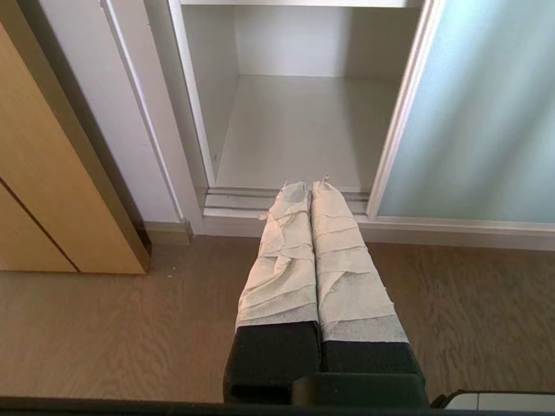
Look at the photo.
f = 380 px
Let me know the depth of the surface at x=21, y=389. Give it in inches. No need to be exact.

27 in.

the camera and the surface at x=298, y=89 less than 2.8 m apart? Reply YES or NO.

YES.

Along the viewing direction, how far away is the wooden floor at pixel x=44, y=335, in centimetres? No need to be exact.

74 cm.

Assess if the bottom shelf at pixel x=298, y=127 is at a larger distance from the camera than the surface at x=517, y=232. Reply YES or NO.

YES.

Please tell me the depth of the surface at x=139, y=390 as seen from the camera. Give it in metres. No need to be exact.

0.68 m.

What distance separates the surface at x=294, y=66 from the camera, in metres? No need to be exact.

1.17 m.

